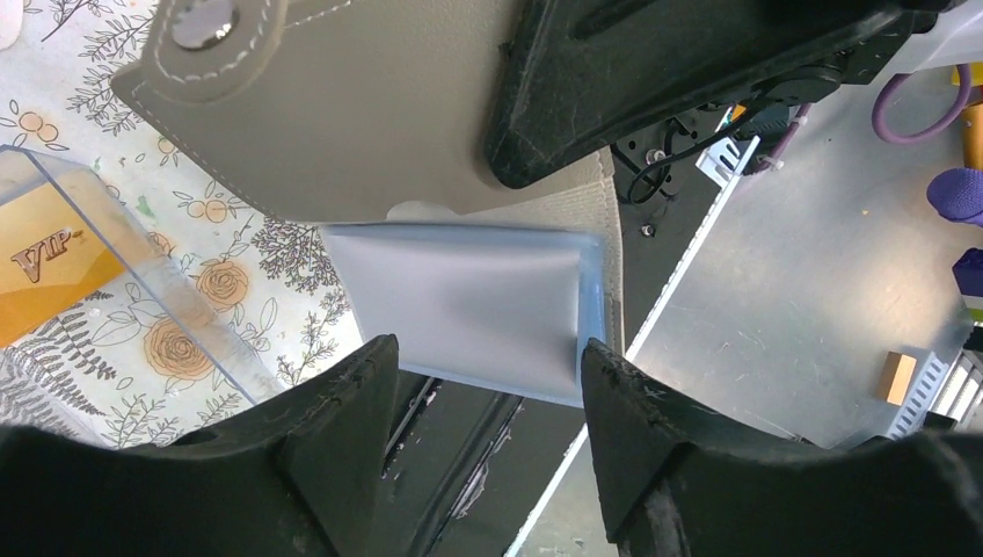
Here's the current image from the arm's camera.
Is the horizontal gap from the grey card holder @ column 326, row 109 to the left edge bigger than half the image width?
no
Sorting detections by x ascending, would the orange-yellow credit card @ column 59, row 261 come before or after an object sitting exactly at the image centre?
before
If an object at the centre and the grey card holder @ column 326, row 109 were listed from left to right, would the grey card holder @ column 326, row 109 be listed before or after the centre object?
before
